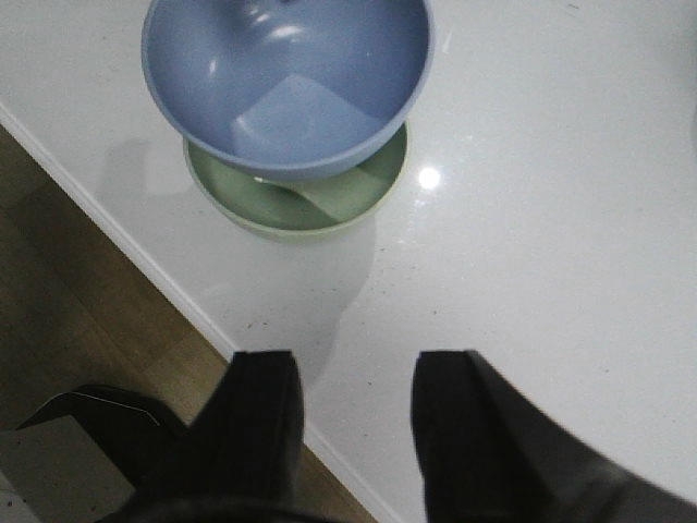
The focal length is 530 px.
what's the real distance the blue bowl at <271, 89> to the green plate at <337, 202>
About 3.2 in.
